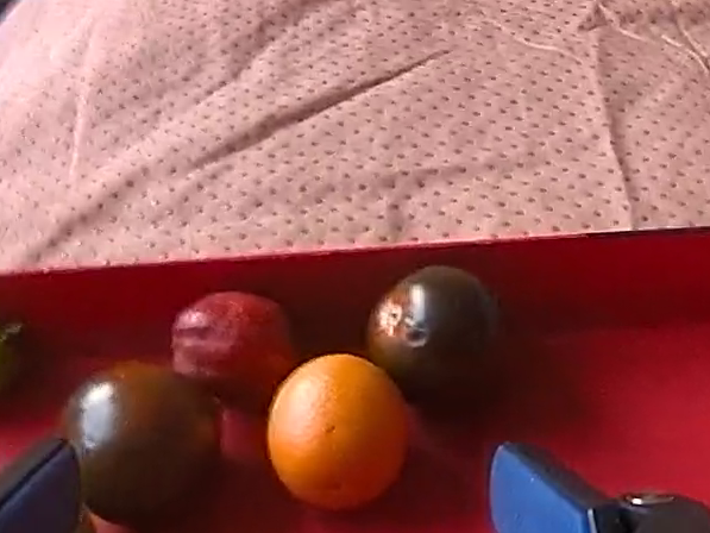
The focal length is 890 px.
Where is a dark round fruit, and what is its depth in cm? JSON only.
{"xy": [143, 433], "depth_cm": 20.0}
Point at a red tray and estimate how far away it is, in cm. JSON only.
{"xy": [665, 363], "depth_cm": 22.6}
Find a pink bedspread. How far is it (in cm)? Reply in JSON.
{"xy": [401, 52], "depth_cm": 34.9}
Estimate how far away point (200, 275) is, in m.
0.24
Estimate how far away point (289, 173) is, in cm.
30.4
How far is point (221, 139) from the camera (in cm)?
31.7
